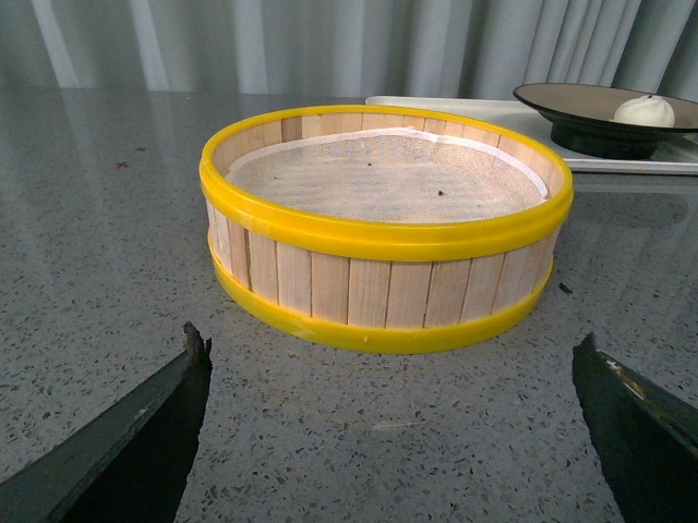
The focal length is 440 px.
If you stretched a string from point column 314, row 344 straight to point column 606, row 423, how long would it be? Measure in inches. 5.7
What's the camera depth reading for point column 202, row 388? Measure in inches. 3.7
Could you tell me how far apart point column 544, row 505 and point column 256, row 160 really are? Measure in inches. 10.6
